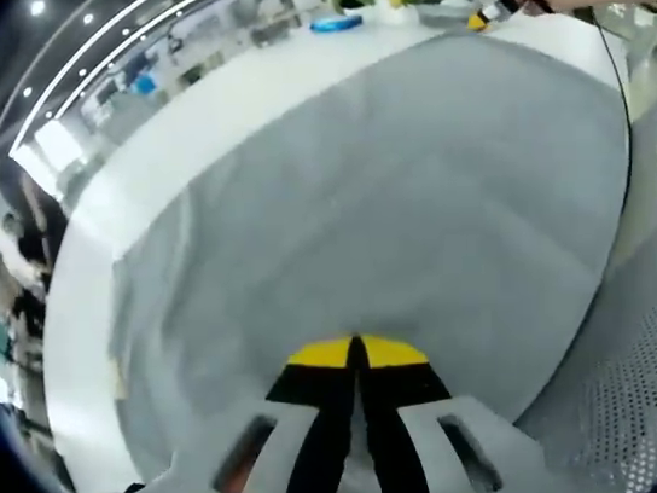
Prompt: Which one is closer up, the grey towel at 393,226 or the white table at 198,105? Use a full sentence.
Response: Between the grey towel at 393,226 and the white table at 198,105, the one that comes first in depth is the grey towel.

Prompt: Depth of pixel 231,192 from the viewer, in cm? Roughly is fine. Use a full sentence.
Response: Relative to the camera, pixel 231,192 sits at a depth of 24 cm.

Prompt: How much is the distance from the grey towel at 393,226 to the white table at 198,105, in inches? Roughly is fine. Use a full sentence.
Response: The direct distance between the grey towel at 393,226 and the white table at 198,105 works out to 24 in.

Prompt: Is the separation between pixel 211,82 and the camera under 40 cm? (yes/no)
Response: no

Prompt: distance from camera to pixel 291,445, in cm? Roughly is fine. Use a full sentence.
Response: From the viewpoint of this photo, pixel 291,445 is 5 cm away.

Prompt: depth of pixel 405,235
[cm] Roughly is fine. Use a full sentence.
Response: From the viewpoint of this photo, pixel 405,235 is 15 cm away.

